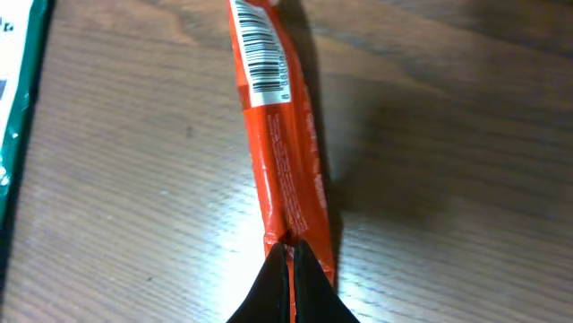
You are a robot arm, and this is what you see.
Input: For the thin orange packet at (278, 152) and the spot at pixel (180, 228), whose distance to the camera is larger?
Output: the spot at pixel (180, 228)
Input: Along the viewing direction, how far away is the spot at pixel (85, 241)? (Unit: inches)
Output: 5.9 in
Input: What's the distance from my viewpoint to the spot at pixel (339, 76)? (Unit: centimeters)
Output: 10.8 cm
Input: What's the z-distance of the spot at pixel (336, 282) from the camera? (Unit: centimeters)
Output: 11.7 cm
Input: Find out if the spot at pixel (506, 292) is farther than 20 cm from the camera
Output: no
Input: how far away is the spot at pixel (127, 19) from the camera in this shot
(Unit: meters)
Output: 0.129 m
